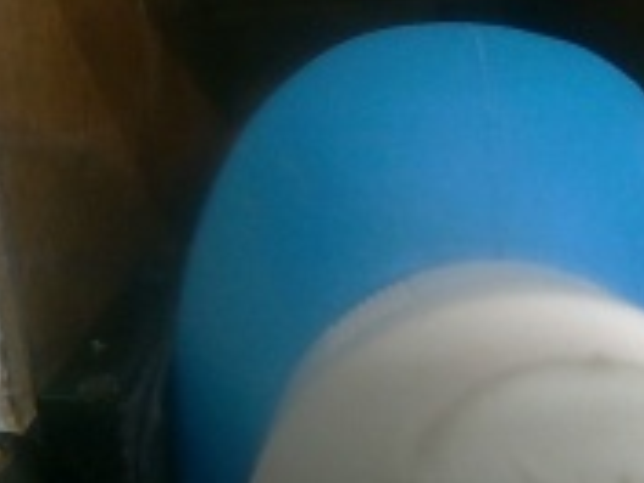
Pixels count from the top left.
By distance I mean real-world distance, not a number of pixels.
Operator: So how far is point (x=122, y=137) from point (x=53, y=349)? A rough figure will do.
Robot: 6 cm.
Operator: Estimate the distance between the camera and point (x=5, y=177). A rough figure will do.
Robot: 9 cm.
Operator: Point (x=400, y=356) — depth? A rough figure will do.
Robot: 6 cm.
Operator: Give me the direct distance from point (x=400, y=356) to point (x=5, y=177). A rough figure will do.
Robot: 6 cm.
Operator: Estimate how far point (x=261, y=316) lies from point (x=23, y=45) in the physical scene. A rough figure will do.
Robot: 5 cm.
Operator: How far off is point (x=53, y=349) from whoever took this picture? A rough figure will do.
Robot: 8 cm.
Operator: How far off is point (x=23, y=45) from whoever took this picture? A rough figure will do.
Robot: 10 cm.
